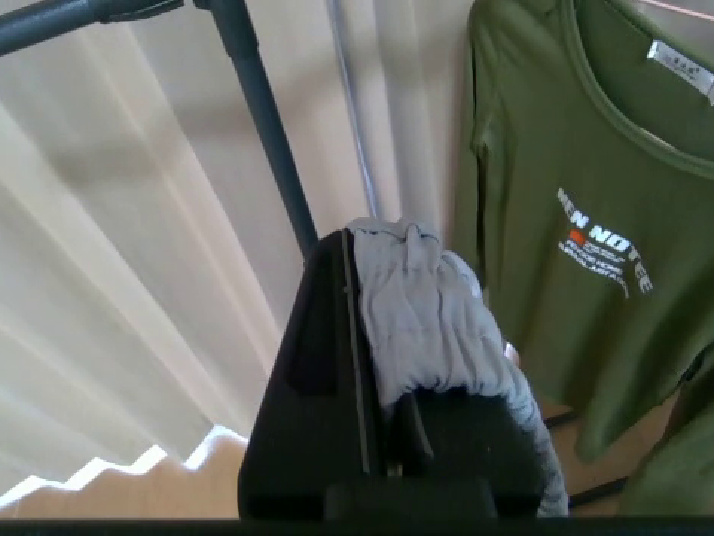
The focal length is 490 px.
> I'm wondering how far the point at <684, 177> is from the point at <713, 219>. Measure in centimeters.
3.7
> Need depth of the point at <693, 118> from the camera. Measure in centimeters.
32.7
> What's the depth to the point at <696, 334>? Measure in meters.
0.430
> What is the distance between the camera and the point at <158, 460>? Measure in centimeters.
120.9
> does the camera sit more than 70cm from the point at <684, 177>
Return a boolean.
false
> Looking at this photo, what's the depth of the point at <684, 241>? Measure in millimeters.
383
